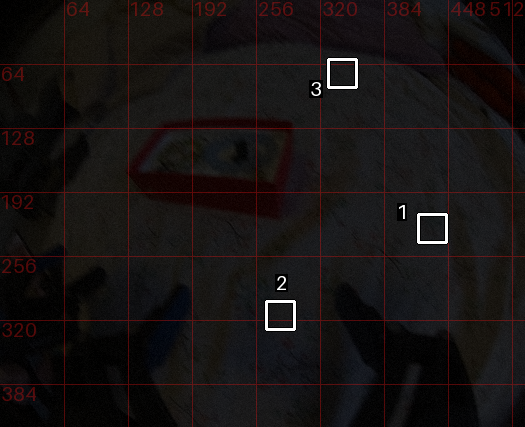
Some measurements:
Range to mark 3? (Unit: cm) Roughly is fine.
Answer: 29
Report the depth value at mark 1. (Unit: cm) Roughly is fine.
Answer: 17
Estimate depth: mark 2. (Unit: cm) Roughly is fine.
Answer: 17
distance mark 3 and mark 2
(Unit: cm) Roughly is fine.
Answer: 43
